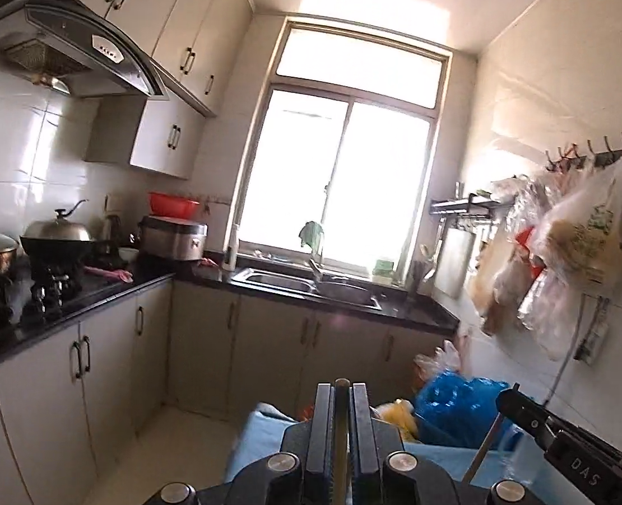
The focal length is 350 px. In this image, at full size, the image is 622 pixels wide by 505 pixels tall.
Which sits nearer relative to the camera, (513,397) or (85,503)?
(513,397)

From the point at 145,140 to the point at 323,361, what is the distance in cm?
141.1

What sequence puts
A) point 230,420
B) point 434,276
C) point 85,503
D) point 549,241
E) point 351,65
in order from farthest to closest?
point 351,65 → point 434,276 → point 230,420 → point 85,503 → point 549,241

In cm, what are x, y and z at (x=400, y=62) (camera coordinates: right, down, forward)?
(60.0, -140.4, 216.6)

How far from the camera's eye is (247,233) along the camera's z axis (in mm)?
2307

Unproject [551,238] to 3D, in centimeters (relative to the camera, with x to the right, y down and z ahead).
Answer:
(56.9, -5.4, 68.1)

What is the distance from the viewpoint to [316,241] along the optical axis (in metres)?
1.964

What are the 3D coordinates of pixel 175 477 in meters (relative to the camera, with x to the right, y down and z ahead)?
(-0.620, 0.940, 1.177)

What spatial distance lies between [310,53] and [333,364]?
2080 millimetres

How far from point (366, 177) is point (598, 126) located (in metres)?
1.563

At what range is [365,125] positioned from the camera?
220.3 centimetres

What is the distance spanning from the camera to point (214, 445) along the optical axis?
146.9cm

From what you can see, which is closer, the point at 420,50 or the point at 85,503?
the point at 85,503

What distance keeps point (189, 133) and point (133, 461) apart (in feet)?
5.952

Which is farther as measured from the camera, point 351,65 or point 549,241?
point 351,65

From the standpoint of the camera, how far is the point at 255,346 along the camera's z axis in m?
1.659

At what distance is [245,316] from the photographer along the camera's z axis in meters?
1.644

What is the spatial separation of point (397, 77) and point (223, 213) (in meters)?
1.520

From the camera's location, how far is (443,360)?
1353 millimetres

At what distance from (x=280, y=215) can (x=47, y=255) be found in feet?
5.004

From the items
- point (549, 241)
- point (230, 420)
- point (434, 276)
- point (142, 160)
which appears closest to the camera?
point (549, 241)

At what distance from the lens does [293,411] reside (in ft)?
5.532

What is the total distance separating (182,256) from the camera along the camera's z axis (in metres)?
1.622
